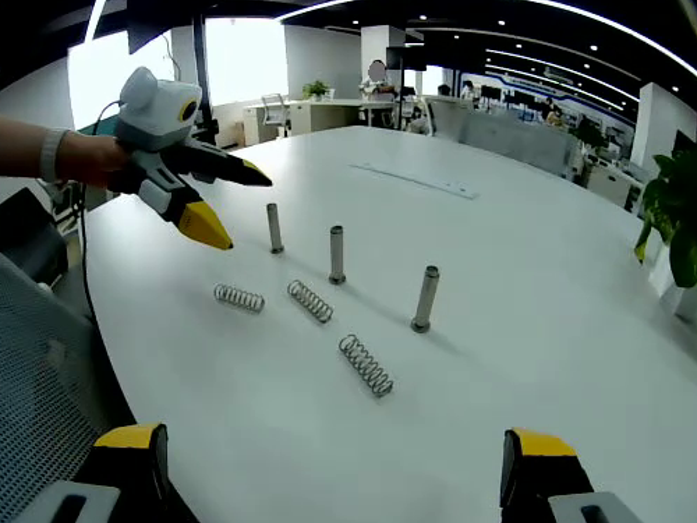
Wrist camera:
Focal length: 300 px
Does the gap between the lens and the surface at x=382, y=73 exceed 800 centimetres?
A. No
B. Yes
A

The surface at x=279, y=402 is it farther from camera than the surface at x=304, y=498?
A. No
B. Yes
B

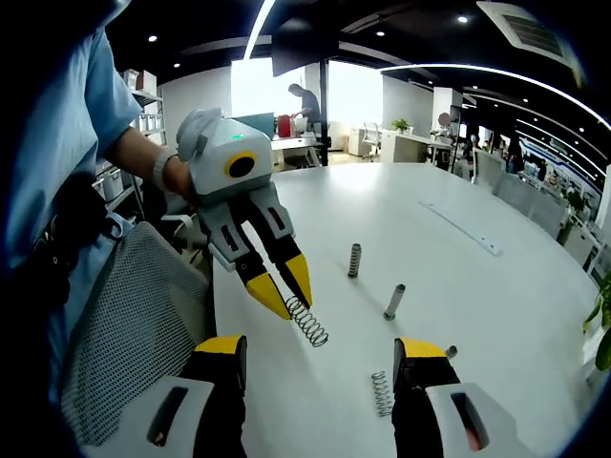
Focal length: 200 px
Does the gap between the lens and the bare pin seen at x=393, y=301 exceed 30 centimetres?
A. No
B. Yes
A

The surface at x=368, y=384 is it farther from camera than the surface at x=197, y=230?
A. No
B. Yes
A

